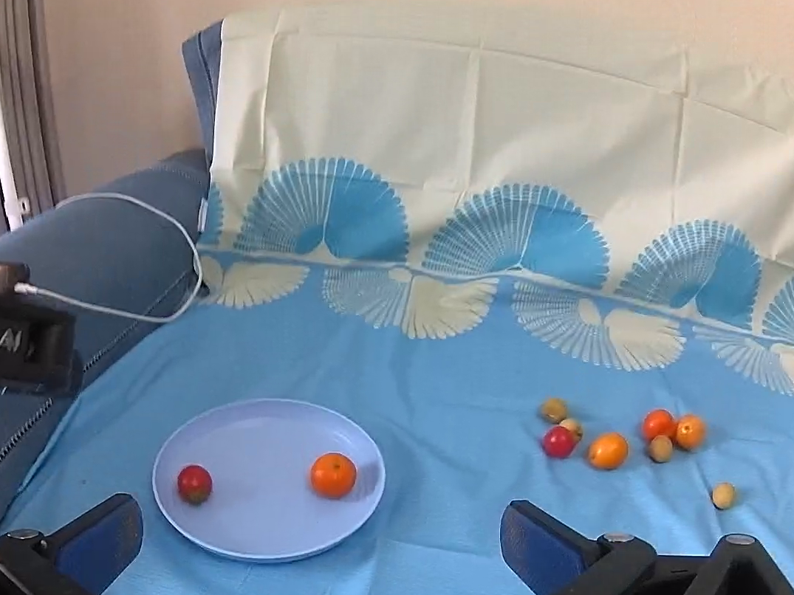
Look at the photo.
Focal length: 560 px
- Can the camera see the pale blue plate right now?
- Yes.
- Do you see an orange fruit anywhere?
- Yes.
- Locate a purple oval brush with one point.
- I can't find the purple oval brush in this picture.
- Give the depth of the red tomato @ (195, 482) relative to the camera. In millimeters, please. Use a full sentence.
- As far as I can tell, the red tomato @ (195, 482) is 443 millimetres from the camera.
